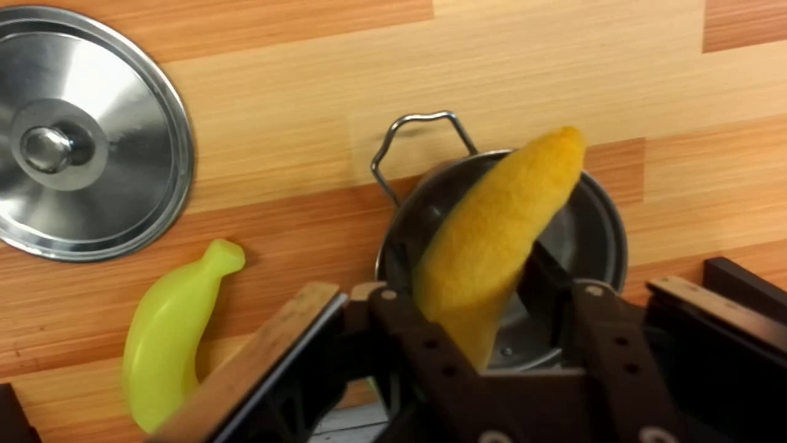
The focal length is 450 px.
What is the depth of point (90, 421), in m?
0.23
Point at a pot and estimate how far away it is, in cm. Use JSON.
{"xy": [583, 235], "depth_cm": 19.5}
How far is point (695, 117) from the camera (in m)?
0.20
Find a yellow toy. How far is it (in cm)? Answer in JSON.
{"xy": [179, 300], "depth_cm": 18.7}
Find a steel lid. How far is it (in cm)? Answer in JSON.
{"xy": [96, 146], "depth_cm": 18.2}
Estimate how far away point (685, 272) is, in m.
0.23
